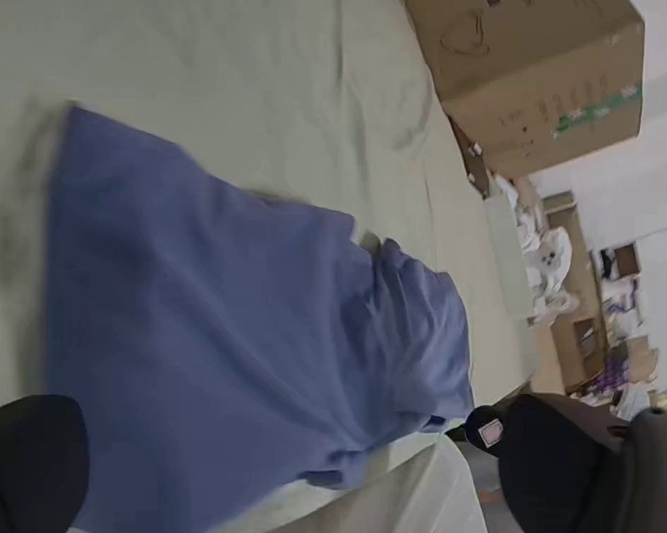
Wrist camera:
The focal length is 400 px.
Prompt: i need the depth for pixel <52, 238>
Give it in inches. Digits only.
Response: 5.8

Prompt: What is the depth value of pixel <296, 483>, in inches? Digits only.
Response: 9.2

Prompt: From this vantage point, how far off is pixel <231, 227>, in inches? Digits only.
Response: 8.4

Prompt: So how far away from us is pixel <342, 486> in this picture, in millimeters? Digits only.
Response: 252

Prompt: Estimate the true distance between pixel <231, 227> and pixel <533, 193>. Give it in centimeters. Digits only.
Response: 152.6

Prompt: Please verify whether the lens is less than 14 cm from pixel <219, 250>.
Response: no

